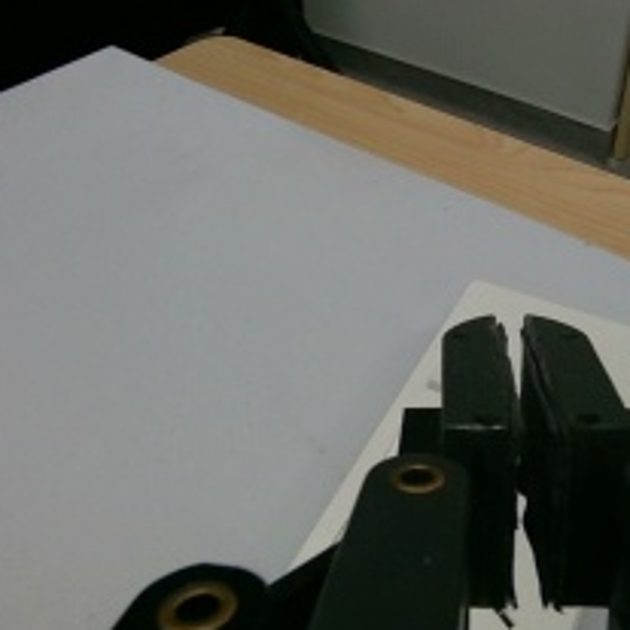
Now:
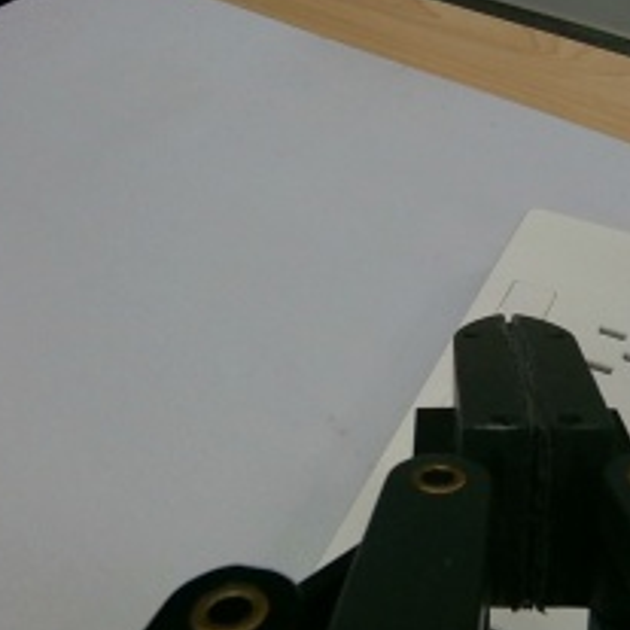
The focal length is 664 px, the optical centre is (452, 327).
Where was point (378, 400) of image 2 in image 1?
[349, 426]
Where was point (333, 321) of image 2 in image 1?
[313, 364]
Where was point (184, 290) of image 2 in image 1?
[188, 336]
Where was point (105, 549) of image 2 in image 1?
[128, 539]
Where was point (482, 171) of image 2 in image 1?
[435, 247]
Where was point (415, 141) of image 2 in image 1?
[381, 220]
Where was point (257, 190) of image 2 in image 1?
[249, 256]
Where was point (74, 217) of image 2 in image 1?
[92, 273]
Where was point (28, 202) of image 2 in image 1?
[51, 259]
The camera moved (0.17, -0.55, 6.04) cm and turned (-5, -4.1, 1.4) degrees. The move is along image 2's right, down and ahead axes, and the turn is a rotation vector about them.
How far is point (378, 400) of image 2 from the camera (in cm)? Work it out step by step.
In image 1: (349, 426)
Lens distortion: small
With the camera's turn undone = (349, 426) rotated by (5, 4.1, -1.4) degrees = (400, 369)
Shift in y = 369 - 400 = -31 px
Pixels from centre = 369 - 327 = 42 px
Depth = (focal length × move down - pixels from centre × move ahead) / shift = (664 × (-0.55) - 42 × 6.04) / (-31) = (-365.2 - 253.68) / (-31) = -618.88 / (-31) = 20.0 cm
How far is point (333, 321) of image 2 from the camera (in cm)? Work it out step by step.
In image 1: (313, 364)
Lens distortion: small
With the camera's turn undone = (313, 364) rotated by (5, 4.1, -1.4) degrees = (362, 309)
Shift in x = 362 - 333 = 29 px
Pixels from centre = 362 - 452 = -90 px
Depth = (focal length × move right - pixels from centre × move ahead) / shift = (664 × 0.17 - (-90) × 6.04) / 29 = (112.88 - (-543.6)) / 29 = 656.48 / 29 = 22.6 cm
